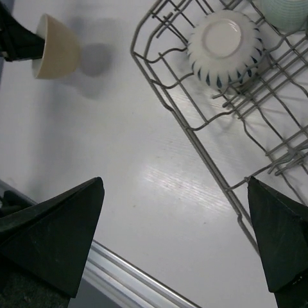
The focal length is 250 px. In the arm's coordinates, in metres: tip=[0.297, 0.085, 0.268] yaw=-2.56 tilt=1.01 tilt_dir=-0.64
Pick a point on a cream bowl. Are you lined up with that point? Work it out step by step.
Cream bowl: at (56, 46)
Where the gripper would land if lowered straight down: (262, 172)
Offset right in the picture ≈ -0.322 m
Offset up in the picture ≈ 0.215 m
Picture right, in the arm's axes = (cos(yaw), sin(yaw)) = (cos(-2.56), sin(-2.56)) = (-0.836, -0.549)
Picture up, in the arm's axes = (-sin(yaw), cos(yaw)) = (0.549, -0.836)
Move = offset right * picture right + offset up * picture up = -0.322 * (-0.836, -0.549) + 0.215 * (0.549, -0.836) = (0.387, -0.003) m
New position = tip + move = (0.297, 0.085) + (0.387, -0.003) = (0.684, 0.082) m
Length of the move = sqrt(0.387^2 + (-0.003)^2) = 0.387 m
Lined up (within 0.02 m)? 0.387 >= 0.02, so no
